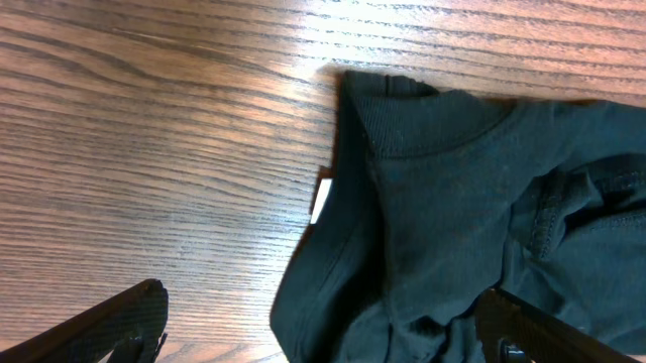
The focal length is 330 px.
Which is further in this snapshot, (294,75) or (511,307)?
(294,75)

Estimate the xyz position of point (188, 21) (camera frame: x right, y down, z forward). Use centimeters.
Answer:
(-5.1, -6.1, 12.2)

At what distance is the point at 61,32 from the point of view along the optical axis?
0.118 m

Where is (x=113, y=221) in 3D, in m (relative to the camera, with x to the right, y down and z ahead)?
(-0.098, 0.018, 0.151)

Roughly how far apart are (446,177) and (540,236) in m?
0.062

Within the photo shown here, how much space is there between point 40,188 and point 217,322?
10.9 centimetres

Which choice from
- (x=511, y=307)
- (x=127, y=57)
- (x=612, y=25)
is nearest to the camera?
(x=511, y=307)

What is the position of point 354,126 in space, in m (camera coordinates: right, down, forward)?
(0.014, -0.025, 0.148)

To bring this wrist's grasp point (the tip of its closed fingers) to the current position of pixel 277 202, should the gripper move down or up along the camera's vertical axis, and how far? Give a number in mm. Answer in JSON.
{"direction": "up", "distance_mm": 24}

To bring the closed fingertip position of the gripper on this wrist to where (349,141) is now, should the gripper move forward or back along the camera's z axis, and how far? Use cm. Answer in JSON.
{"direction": "forward", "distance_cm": 5.6}

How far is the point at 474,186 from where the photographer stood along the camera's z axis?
157mm

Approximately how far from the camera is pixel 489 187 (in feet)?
0.517

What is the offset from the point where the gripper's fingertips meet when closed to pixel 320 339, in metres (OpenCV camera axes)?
(-0.001, 0.061, 0.102)

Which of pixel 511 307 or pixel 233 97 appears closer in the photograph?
pixel 511 307

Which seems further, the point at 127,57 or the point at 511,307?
the point at 127,57

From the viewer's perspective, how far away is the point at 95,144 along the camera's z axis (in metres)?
0.136

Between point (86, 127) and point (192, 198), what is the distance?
5.1 cm

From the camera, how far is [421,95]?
5.74 inches

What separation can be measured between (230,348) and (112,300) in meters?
0.142

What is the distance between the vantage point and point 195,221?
158 mm

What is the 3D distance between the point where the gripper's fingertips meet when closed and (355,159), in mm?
76

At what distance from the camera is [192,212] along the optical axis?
0.155 metres

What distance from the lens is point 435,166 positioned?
6.02 inches

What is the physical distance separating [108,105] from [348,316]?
0.160 m

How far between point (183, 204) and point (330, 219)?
71 millimetres

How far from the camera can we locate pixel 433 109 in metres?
0.146

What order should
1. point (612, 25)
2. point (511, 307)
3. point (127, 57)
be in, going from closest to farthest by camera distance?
point (511, 307) → point (127, 57) → point (612, 25)
